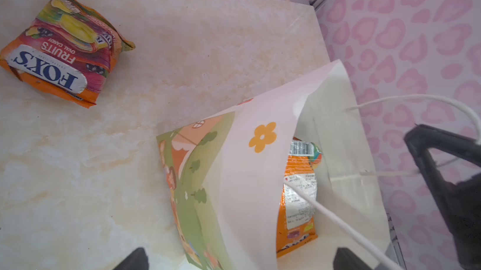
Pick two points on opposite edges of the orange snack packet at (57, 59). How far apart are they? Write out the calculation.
Real size ≈ 13.9 cm
Edge pixels: (37, 89), (93, 9)
Size in pixels = √((93 − 37)² + (89 − 9)²) = 98 px
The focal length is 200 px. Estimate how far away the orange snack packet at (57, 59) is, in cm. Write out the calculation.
Depth = focal length × real size / size in pixels = 200 × 13.9 / 98 = 28.4 cm
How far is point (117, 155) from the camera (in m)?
0.32
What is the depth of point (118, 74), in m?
0.34
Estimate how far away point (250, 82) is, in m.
0.47
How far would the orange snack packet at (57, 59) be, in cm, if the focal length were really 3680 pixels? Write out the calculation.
Depth = focal length × real size / size in pixels = 3680 × 13.9 / 98 = 522.0 cm
